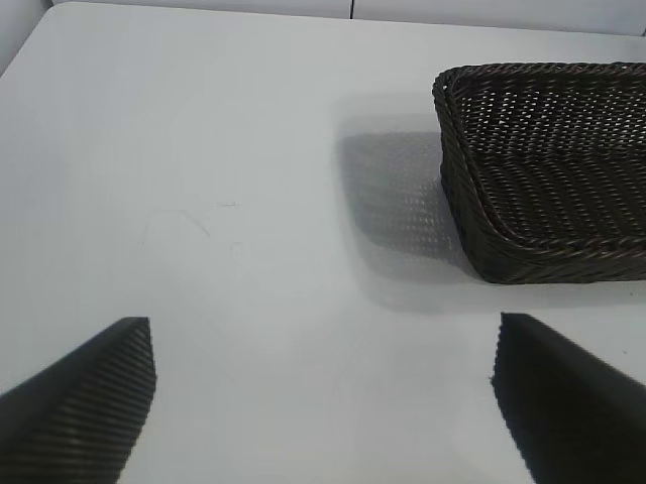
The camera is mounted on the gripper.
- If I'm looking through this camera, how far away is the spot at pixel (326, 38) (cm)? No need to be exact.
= 65
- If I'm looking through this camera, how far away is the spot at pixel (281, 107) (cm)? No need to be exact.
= 56
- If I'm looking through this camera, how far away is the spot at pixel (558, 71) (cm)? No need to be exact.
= 47
